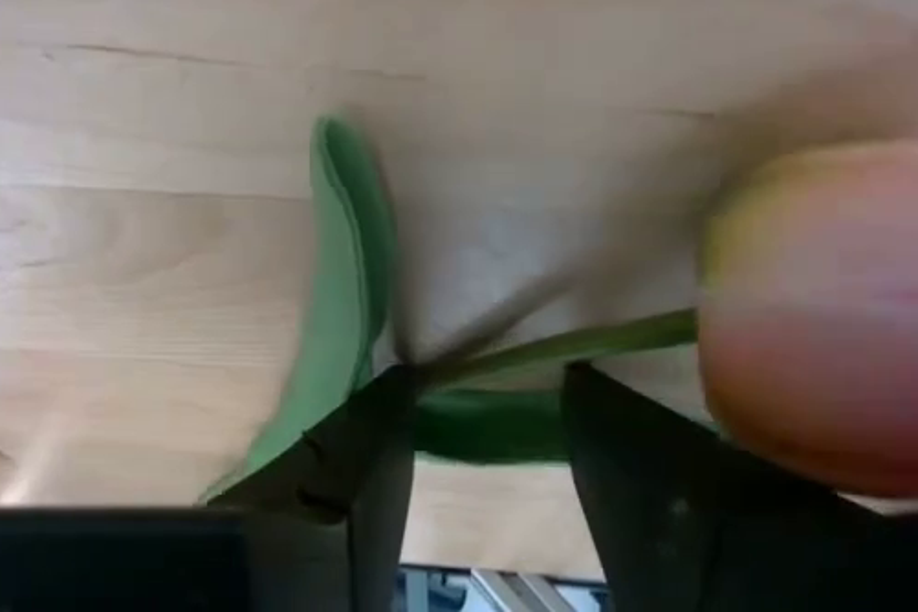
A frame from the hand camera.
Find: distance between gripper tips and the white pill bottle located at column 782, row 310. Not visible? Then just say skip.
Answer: skip
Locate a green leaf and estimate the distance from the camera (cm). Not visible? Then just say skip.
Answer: column 339, row 273, 9.6 cm
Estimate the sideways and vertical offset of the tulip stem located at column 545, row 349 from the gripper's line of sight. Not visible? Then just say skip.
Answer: right by 0.9 cm / up by 1.0 cm
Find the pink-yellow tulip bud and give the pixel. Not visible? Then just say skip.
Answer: column 858, row 310
